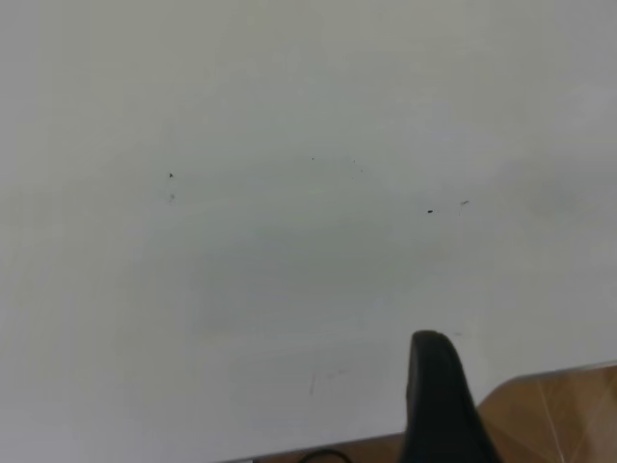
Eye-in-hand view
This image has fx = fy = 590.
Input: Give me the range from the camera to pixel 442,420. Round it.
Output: Roughly 9 cm from the viewpoint.
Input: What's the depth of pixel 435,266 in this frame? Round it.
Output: About 44 cm.
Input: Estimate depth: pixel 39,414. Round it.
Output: 42 cm, roughly.
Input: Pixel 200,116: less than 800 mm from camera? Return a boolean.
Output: True
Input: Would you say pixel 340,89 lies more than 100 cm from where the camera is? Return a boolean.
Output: False
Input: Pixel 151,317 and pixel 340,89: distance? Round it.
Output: Approximately 25 cm.
